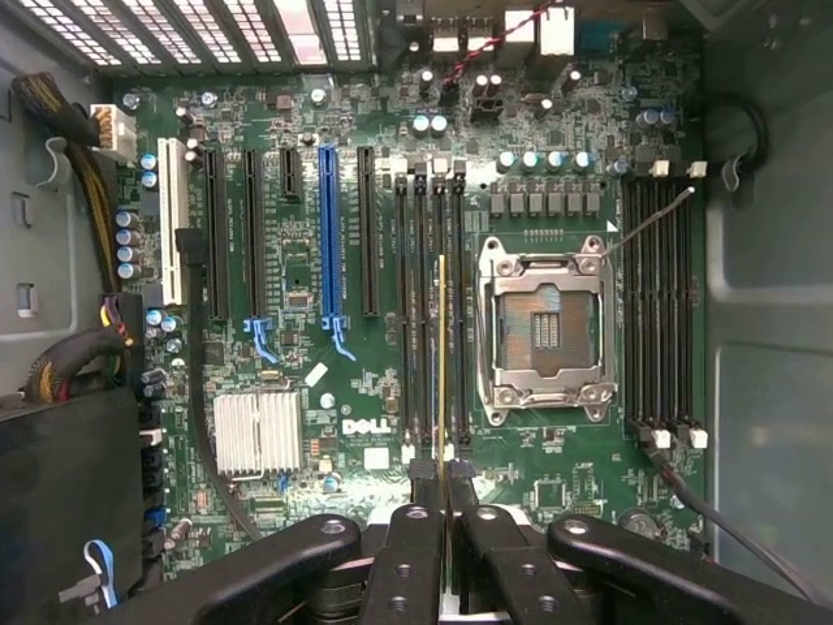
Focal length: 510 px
Edge to edge, how wide is the heatsink at 257,431 (cm)? -> about 4.4cm
Give the depth of the open processor socket at 542,326 relative to the camera. Give it in cm. -> about 28.2cm
How far into the scene is the heatsink at 257,431, counting from the camera (cm)? -> about 27.6cm
The open processor socket at 542,326 to the heatsink at 257,431, how far (cm)? -> about 16.5cm
